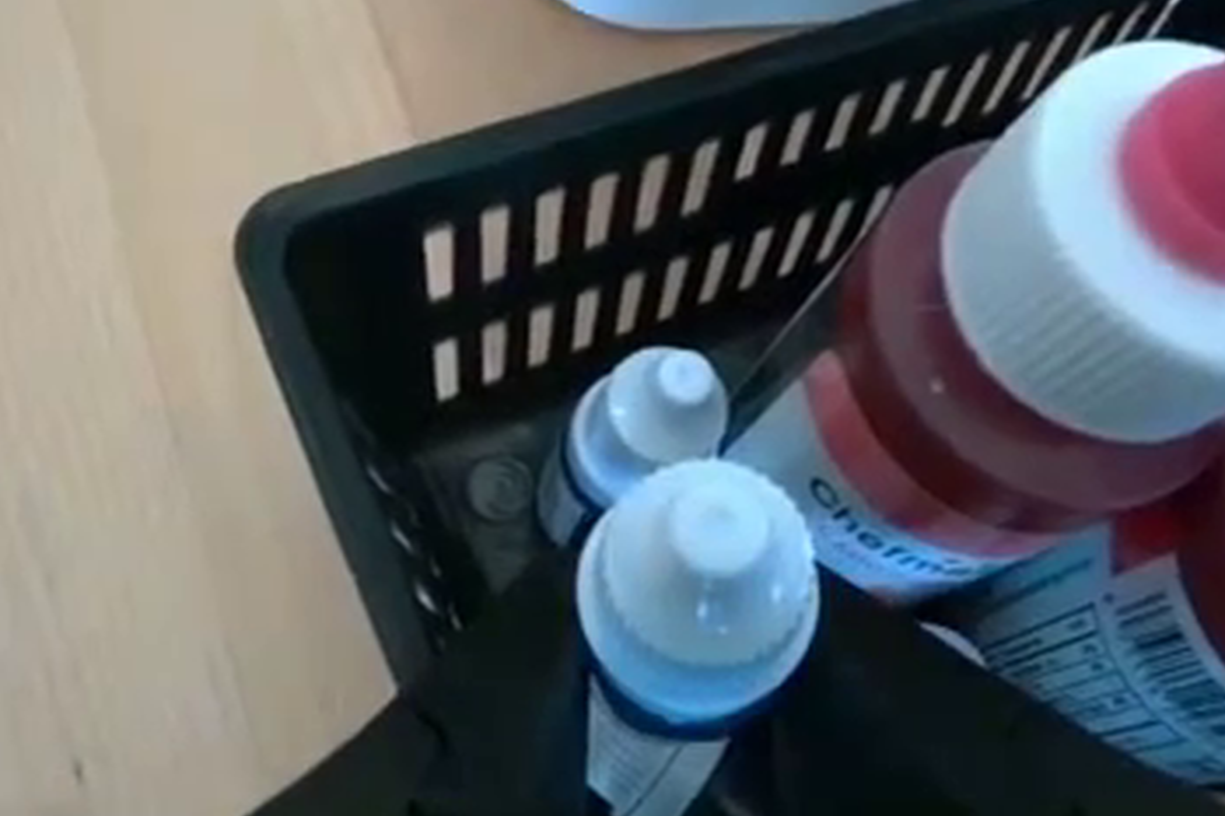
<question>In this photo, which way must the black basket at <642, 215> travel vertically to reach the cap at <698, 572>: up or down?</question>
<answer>down</answer>
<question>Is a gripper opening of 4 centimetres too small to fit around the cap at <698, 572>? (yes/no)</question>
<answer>no</answer>
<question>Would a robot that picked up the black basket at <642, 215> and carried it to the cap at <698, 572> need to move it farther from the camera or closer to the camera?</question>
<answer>closer</answer>
